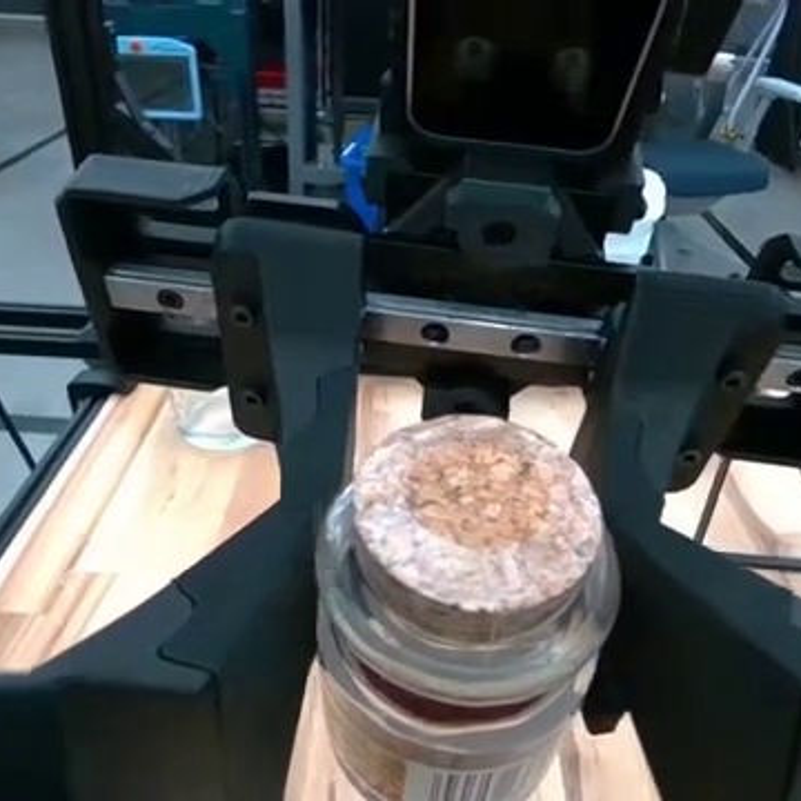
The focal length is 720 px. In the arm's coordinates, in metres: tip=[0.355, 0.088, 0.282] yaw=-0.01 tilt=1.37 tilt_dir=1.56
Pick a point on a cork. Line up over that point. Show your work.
Cork: at (479, 517)
Going straight down, the gripper lands at: (460, 529)
Gap right in the image ≈ -0.001 m
Gap up in the image ≈ -0.018 m
Image right, in the arm's axes = (cos(yaw), sin(yaw)) = (cos(-0.01), sin(-0.01)) = (1.000, -0.010)
Image up, in the arm's axes = (-sin(yaw), cos(yaw)) = (0.010, 1.000)
Move = gap right × image right + gap up × image up = -0.001 × (1.000, -0.010) + (-0.018) × (0.010, 1.000) = (-0.001, -0.018) m
Target = tip + move = (0.355, 0.088) + (-0.001, -0.018) = (0.354, 0.070) m
Distance to move = √((-0.001)² + (-0.018)²) = 0.018 m
Lined up before moving (within 0.02 m)? 0.018 < 0.02, so yes
